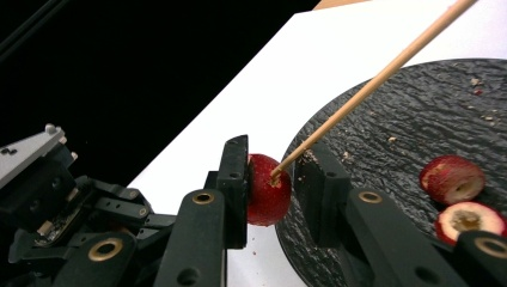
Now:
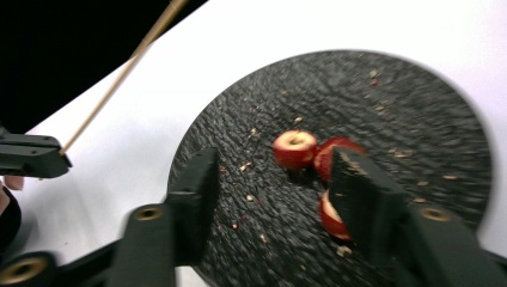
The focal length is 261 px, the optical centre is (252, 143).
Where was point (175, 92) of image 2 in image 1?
[261, 124]
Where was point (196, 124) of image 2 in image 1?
[289, 153]
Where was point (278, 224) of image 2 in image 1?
hidden
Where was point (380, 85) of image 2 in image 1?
[486, 93]
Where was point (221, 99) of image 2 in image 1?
[309, 127]
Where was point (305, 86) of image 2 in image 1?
[394, 104]
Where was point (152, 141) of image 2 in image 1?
hidden
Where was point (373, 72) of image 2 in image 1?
[475, 79]
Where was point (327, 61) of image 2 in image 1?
[415, 75]
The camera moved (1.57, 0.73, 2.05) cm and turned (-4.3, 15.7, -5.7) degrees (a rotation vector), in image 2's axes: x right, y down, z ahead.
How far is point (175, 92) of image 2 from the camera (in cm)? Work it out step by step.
In image 1: (261, 124)
Lens distortion: small
Corrected for the turn = (261, 124) rotated by (4.3, -15.7, 5.7) degrees = (191, 101)
Disparity in x = 191 − 175 = 16 px
Pixels from centre = 191 − 252 = -61 px
Depth = (focal length × move right − pixels from centre × move ahead) / disparity = (261 × 1.57 − (-61) × 2.05) / 16 = (409.77 − (-125.05)) / 16 = 534.82 / 16 = 33.4 cm
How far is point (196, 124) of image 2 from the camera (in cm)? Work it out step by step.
In image 1: (289, 153)
Lens distortion: small
Corrected for the turn = (289, 153) rotated by (4.3, -15.7, 5.7) degrees = (217, 133)
Disparity in x = 217 − 196 = 21 px
Pixels from centre = 217 − 252 = -35 px
Depth = (focal length × move right − pixels from centre × move ahead) / disparity = (261 × 1.57 − (-35) × 2.05) / 21 = (409.77 − (-71.75)) / 21 = 481.52 / 21 = 22.9 cm
